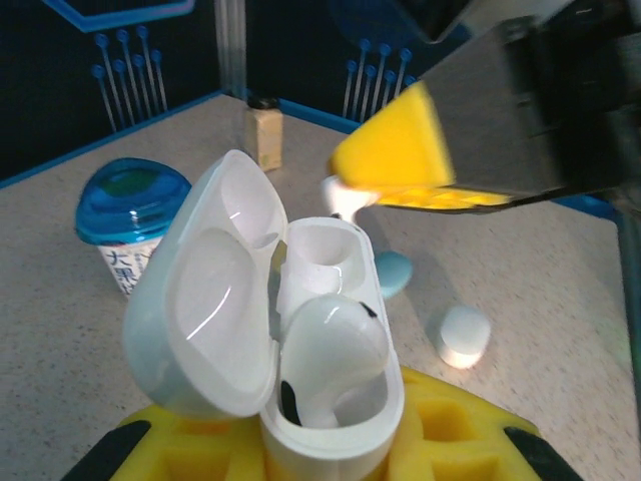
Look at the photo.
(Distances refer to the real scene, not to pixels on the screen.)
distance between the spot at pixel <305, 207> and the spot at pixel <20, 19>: 41 cm
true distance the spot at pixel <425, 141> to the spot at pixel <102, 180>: 29 cm
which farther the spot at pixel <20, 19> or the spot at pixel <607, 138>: the spot at pixel <20, 19>
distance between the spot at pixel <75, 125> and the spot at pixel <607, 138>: 65 cm
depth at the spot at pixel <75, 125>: 57 cm
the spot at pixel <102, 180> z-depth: 32 cm
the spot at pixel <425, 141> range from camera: 12 cm
